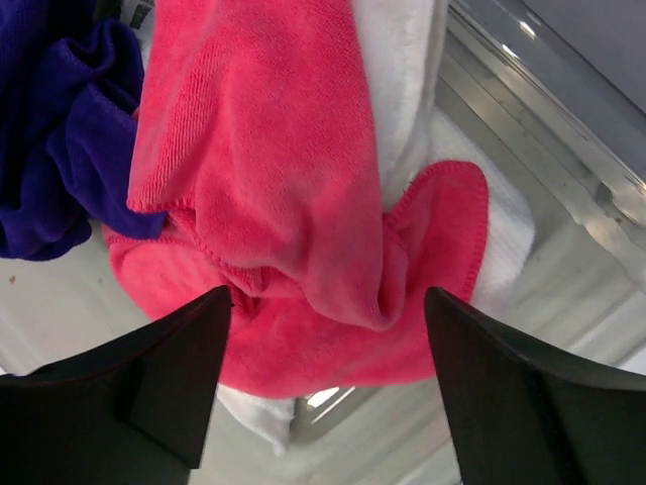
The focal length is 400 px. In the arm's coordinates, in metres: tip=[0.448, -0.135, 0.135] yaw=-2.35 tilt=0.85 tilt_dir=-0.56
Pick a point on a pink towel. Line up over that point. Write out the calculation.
Pink towel: at (294, 202)
Where the gripper would land: (343, 286)
Error right in the picture ≈ -0.016 m
Error up in the picture ≈ 0.036 m
Picture right, in the arm's axes = (cos(yaw), sin(yaw)) = (cos(-2.35), sin(-2.35)) = (-0.703, -0.711)
Picture up, in the arm's axes = (-sin(yaw), cos(yaw)) = (0.711, -0.703)
Move = error right × picture right + error up × picture up = -0.016 × (-0.703, -0.711) + 0.036 × (0.711, -0.703) = (0.037, -0.014) m
New position = tip + move = (0.448, -0.135) + (0.037, -0.014) = (0.485, -0.149) m
Length of the move = √(0.037² + (-0.014)²) = 0.040 m
Lined up to begin with (within 0.02 m)? 0.040 ≥ 0.02, so no
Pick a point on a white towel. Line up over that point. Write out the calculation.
White towel: at (404, 61)
Where the gripper would land: (343, 286)
Error right in the picture ≈ 0.027 m
Error up in the picture ≈ 0.092 m
Picture right, in the arm's axes = (cos(yaw), sin(yaw)) = (cos(-2.35), sin(-2.35)) = (-0.703, -0.711)
Picture up, in the arm's axes = (-sin(yaw), cos(yaw)) = (0.711, -0.703)
Move = error right × picture right + error up × picture up = 0.027 × (-0.703, -0.711) + 0.092 × (0.711, -0.703) = (0.046, -0.084) m
New position = tip + move = (0.448, -0.135) + (0.046, -0.084) = (0.494, -0.219) m
Length of the move = √(0.046² + (-0.084)²) = 0.096 m
Lined up to begin with (within 0.02 m)? 0.096 ≥ 0.02, so no
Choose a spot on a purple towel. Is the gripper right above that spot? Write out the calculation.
Purple towel: at (61, 132)
Where the gripper would land: (343, 286)
Error right in the picture ≈ -0.147 m
Error up in the picture ≈ 0.075 m
Picture right, in the arm's axes = (cos(yaw), sin(yaw)) = (cos(-2.35), sin(-2.35)) = (-0.703, -0.711)
Picture up, in the arm's axes = (-sin(yaw), cos(yaw)) = (0.711, -0.703)
Move = error right × picture right + error up × picture up = -0.147 × (-0.703, -0.711) + 0.075 × (0.711, -0.703) = (0.157, 0.052) m
New position = tip + move = (0.448, -0.135) + (0.157, 0.052) = (0.605, -0.083) m
Length of the move = √(0.157² + 0.052²) = 0.165 m
Lined up (within 0.02 m)? 0.165 ≥ 0.02, so no
